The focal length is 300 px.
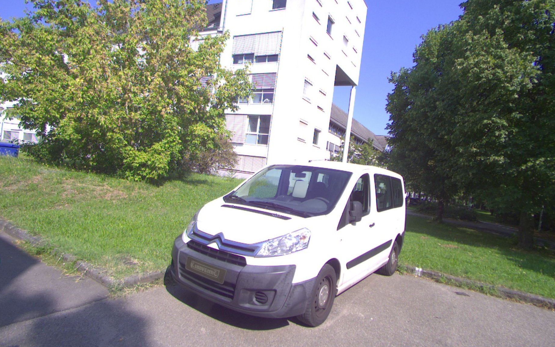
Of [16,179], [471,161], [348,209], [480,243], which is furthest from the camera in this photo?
[480,243]

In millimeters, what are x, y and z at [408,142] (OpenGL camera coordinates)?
(9098, 2032, -20738)

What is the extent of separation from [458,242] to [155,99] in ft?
38.7

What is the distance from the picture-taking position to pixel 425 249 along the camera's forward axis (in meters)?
8.10

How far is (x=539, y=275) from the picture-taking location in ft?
21.0

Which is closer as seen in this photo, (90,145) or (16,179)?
(16,179)

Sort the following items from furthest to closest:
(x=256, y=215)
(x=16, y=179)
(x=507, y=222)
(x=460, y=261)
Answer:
(x=507, y=222)
(x=16, y=179)
(x=460, y=261)
(x=256, y=215)

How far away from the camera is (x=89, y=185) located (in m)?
8.72

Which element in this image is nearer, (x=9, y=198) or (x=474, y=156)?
(x=9, y=198)

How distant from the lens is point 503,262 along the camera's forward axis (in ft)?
24.4

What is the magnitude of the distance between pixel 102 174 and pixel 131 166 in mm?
979

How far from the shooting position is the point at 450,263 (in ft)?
20.6

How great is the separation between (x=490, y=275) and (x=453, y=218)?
20.3 meters

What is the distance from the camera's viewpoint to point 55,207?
22.4 ft

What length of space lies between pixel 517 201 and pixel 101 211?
39.4 feet

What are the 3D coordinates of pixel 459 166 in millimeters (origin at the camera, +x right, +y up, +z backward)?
(7654, 269, -12523)

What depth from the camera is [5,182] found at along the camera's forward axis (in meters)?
7.83

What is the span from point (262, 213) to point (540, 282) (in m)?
5.99

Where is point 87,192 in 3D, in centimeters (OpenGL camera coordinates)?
(-513, -50, -813)

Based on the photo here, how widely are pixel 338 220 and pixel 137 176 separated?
8753mm

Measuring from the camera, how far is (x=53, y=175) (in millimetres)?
8800

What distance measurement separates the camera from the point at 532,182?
10.0 m

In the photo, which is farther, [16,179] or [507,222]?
[507,222]
